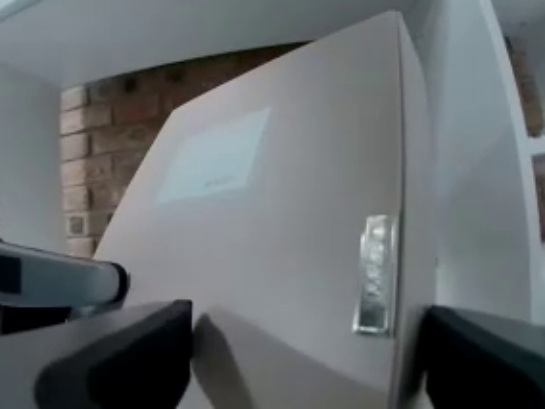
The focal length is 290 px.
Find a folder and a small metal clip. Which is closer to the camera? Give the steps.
Folder: pixel (277, 250), depth: about 9.3 cm
Small metal clip: pixel (377, 273), depth: about 7.2 cm
Depths: 7.2 < 9.3
Closer to the camera: small metal clip
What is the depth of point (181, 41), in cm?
43.2
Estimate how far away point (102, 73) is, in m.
0.477
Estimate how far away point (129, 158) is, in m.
0.552
